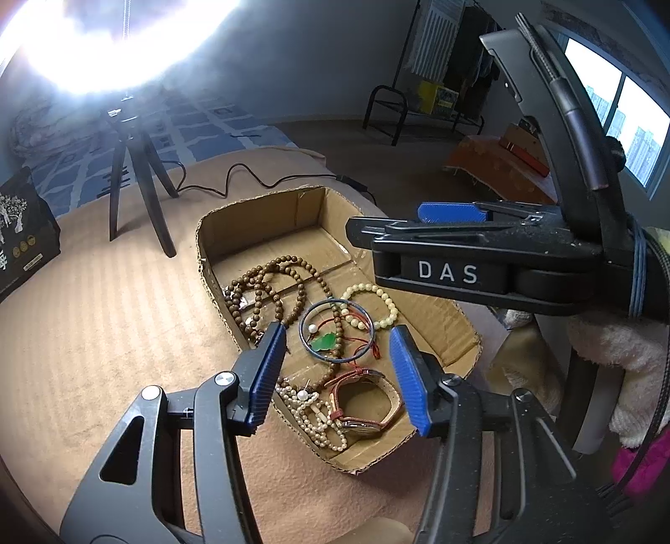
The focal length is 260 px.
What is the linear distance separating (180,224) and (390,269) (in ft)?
1.071

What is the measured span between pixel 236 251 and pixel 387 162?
1303 mm

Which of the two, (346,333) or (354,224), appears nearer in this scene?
(354,224)

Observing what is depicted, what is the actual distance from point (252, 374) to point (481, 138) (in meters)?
1.778

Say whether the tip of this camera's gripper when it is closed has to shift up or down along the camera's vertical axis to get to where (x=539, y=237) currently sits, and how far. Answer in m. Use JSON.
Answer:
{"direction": "up", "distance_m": 0.043}

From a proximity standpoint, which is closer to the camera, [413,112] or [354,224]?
[354,224]

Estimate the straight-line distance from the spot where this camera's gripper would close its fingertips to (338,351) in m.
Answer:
0.104

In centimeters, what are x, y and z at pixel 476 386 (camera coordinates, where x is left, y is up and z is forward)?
(-15.5, -13.5, 23.0)

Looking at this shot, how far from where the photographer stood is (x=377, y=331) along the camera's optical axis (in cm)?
25.1

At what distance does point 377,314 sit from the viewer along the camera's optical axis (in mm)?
269

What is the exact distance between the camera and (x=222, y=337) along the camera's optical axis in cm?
22.2

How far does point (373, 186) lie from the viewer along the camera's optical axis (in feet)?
3.783

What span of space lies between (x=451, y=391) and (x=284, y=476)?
0.169 m

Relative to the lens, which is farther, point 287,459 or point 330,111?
point 330,111

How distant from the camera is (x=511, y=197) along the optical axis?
1.178 meters

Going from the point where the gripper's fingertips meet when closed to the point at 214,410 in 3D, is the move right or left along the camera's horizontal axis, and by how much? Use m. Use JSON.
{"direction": "left", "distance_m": 0.035}

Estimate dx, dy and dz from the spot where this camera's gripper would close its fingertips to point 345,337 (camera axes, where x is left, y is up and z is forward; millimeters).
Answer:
(-10, -37, 111)

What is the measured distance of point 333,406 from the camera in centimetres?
17.7

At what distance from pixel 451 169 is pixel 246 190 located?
1433 millimetres

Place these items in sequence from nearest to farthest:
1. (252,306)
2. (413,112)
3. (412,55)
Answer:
1. (252,306)
2. (412,55)
3. (413,112)

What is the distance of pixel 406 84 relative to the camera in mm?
1527

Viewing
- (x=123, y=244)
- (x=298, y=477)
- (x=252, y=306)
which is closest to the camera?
(x=298, y=477)

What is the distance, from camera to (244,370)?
82 mm

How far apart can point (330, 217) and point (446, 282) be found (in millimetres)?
252

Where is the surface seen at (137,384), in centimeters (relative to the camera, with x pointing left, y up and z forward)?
(18.2, -11.1, 16.5)

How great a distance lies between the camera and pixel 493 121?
2.108 metres

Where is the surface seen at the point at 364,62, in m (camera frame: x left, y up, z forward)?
(-0.223, 1.546, 1.521)
